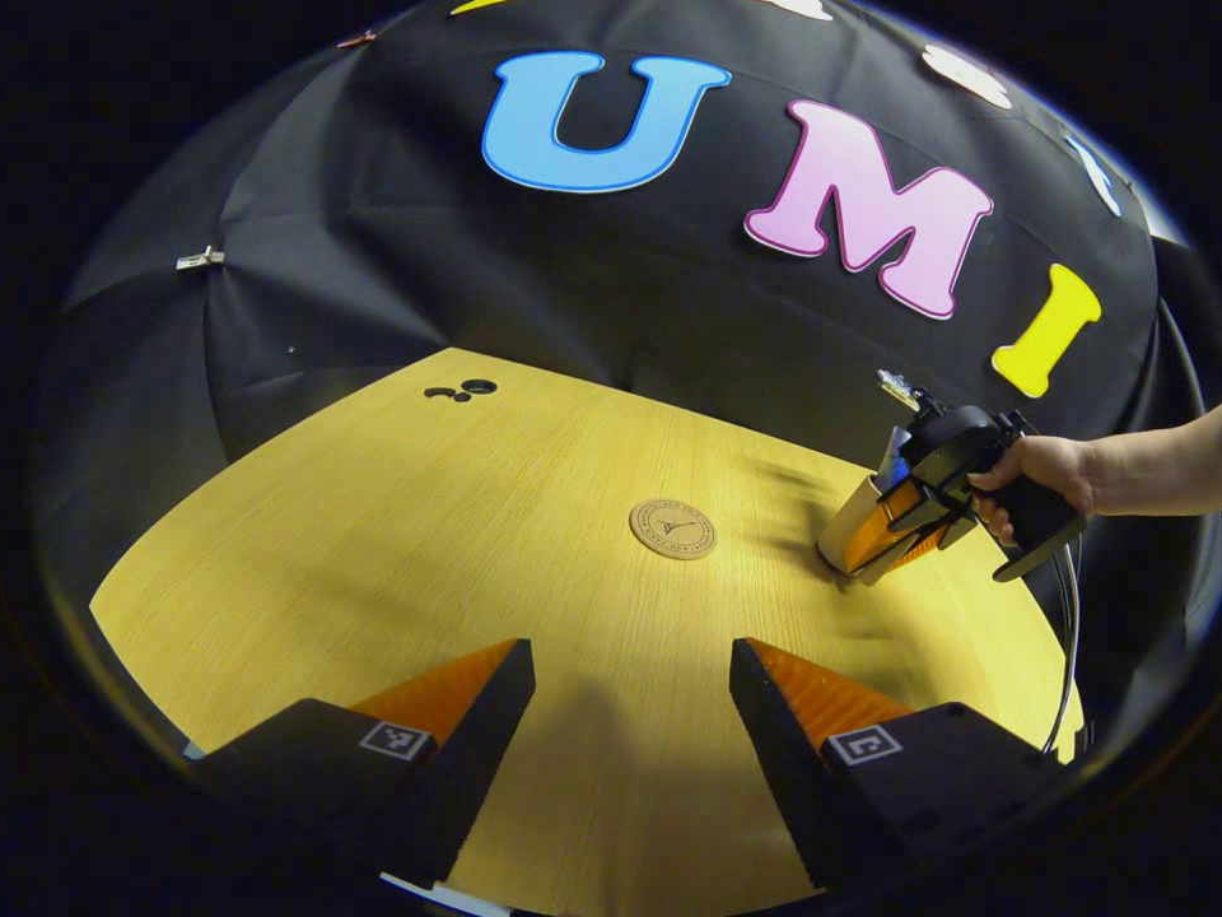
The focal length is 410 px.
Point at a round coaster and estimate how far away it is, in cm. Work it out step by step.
Location: (670, 526)
Endpoints: (632, 513), (713, 545)
Size in pixels = sqrt((713 - 632)**2 + (545 - 513)**2) = 87 px
Real size ~ 8.7 cm
Distance = focal length * real size / size in pixels = 410 * 8.7 / 87 = 41.0 cm
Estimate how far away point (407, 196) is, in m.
0.399
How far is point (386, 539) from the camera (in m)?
0.268
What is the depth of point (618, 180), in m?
0.399
